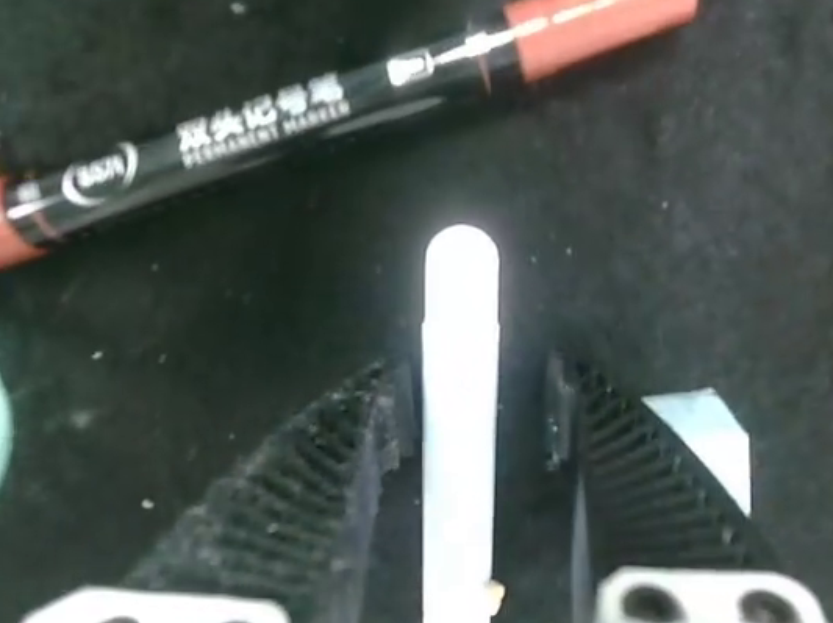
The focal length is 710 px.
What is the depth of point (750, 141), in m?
0.112
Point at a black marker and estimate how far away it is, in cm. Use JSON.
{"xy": [363, 97], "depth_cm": 10.0}
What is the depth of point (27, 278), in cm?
11.6
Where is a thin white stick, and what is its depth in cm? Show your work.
Position in the image: (460, 323)
Edges: (423, 446), (495, 445)
Apparent span = √((495 - 423)² + (446 - 445)²) = 72 px
True span ≈ 1.2 cm
Depth = focal length · true span / apparent span = 710 · 1.2 / 72 = 11.8 cm
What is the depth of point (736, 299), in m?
0.119
